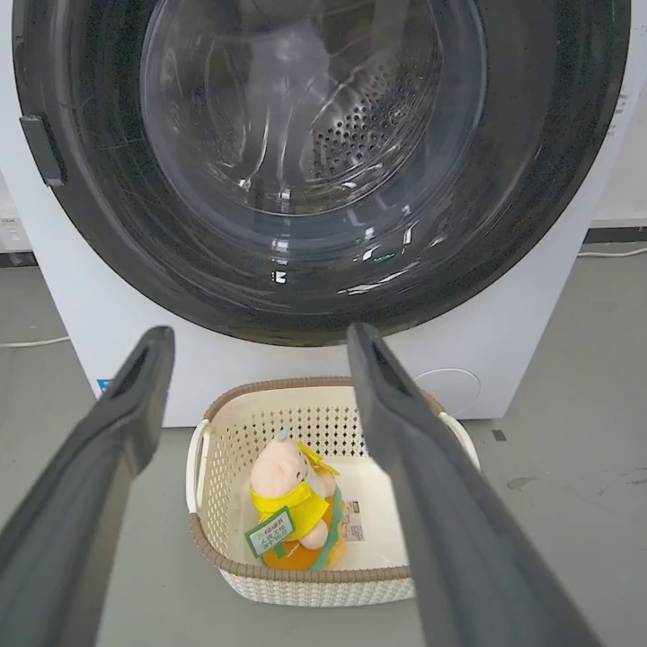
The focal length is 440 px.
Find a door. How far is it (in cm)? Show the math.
Pixel: (545, 180)
Edge pixels: (39, 173), (587, 173)
Size in pixels = 587 - 39 = 548 px
Physical size ≈ 47.4 cm
Depth = focal length * physical size / size in pixels = 440 * 47.4 / 548 = 38.1 cm
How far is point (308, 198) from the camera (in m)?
0.488
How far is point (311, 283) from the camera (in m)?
0.470
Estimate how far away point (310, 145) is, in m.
0.456
